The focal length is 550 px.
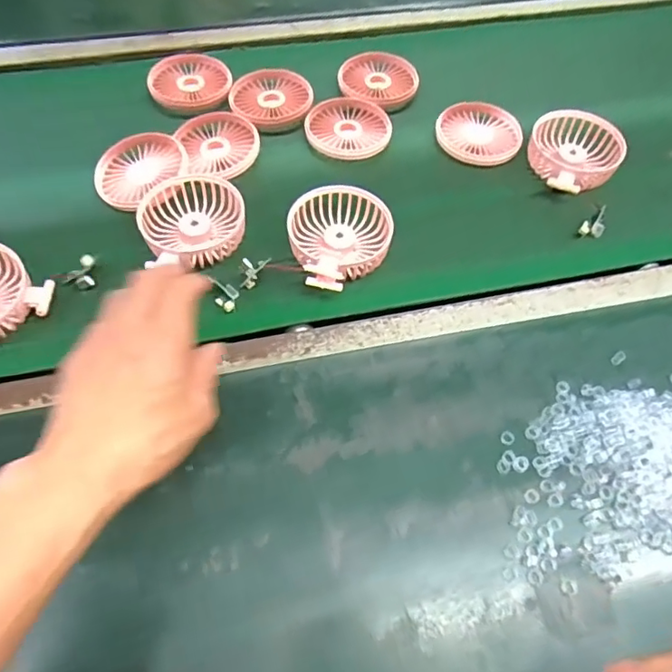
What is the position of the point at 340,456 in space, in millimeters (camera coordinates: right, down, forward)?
(3, 85, 387)

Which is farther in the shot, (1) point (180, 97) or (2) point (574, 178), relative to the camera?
(1) point (180, 97)

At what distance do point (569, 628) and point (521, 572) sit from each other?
0.039 meters

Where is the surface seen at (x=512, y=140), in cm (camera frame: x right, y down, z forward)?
(18.2, -20.2, 57.0)

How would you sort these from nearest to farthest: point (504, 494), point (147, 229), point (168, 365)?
point (168, 365), point (504, 494), point (147, 229)

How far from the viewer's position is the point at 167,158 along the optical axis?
0.529 meters

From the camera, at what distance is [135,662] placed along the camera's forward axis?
324 mm

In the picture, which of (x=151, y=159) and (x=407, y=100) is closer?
(x=151, y=159)

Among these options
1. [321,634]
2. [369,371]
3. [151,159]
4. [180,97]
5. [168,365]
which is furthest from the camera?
[180,97]

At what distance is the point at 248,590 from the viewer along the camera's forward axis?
1.124ft

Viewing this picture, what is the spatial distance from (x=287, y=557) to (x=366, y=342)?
16.9 cm

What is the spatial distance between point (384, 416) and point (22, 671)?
0.887 feet

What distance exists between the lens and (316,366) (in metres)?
0.422

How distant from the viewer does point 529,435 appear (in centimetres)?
39.7

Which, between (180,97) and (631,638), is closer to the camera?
(631,638)

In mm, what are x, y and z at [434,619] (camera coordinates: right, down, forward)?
(60, 173, 337)

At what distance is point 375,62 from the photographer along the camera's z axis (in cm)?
61.4

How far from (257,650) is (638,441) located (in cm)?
29.1

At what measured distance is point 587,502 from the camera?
0.375m

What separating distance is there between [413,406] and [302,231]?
7.19 inches

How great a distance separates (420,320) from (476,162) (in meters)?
0.206

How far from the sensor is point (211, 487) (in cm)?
36.9

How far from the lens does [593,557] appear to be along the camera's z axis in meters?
0.357
